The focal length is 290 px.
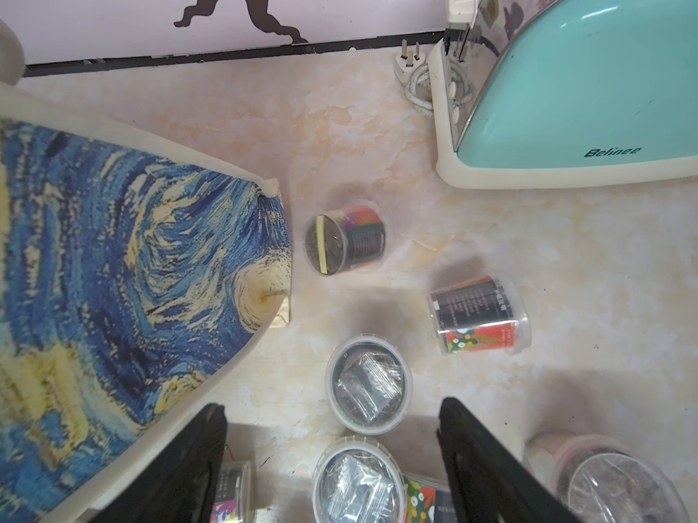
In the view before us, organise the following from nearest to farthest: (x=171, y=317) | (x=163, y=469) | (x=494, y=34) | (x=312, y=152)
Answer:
1. (x=163, y=469)
2. (x=171, y=317)
3. (x=494, y=34)
4. (x=312, y=152)

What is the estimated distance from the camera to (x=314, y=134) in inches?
15.09

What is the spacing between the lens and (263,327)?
0.909 ft

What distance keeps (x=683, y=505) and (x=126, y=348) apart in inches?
13.86

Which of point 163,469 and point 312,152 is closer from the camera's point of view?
point 163,469

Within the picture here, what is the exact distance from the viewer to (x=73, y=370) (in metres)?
0.114

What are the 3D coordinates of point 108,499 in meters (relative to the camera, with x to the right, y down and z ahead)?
(-0.128, 0.118, 0.152)

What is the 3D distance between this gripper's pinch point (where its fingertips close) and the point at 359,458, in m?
0.164

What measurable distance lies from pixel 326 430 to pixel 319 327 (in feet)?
0.308

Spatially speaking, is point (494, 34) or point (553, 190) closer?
point (494, 34)

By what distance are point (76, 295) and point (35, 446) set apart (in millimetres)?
51

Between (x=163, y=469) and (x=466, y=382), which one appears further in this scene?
(x=466, y=382)

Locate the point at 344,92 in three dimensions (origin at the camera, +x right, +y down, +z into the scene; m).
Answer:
(-0.007, -0.216, 0.397)

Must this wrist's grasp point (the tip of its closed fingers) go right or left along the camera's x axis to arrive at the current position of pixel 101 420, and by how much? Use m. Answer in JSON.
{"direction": "left", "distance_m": 0.102}

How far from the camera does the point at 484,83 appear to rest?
9.34 inches

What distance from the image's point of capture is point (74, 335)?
115 millimetres

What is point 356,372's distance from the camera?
0.815 feet

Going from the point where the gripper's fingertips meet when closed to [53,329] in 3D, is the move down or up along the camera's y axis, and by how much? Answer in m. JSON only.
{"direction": "up", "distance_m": 0.024}

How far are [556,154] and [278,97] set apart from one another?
1.120 ft

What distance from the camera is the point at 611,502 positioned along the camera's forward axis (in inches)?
8.25

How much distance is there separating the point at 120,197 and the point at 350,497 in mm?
241

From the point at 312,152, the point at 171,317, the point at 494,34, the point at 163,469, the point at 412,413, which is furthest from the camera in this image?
the point at 312,152

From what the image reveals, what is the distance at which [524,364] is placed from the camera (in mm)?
295

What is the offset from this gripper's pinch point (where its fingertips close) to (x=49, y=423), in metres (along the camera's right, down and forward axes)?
(-0.106, 0.007, 0.007)

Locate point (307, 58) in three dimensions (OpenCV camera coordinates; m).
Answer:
(-0.062, -0.278, 0.420)

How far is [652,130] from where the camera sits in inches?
10.10

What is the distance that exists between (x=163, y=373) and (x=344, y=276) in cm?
20.2
